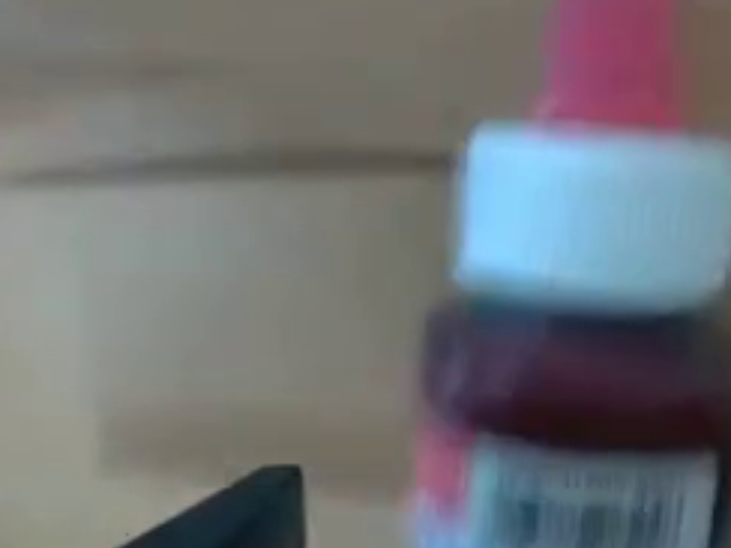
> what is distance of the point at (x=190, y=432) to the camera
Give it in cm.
14.6 cm, roughly.
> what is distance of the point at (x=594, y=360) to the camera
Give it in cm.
8.5 cm, roughly.
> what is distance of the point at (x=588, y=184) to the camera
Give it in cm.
8.4 cm, roughly.
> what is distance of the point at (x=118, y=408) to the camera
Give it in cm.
15.1 cm, roughly.
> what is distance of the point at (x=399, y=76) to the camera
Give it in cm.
12.1 cm, roughly.
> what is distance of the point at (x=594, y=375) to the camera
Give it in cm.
8.5 cm, roughly.
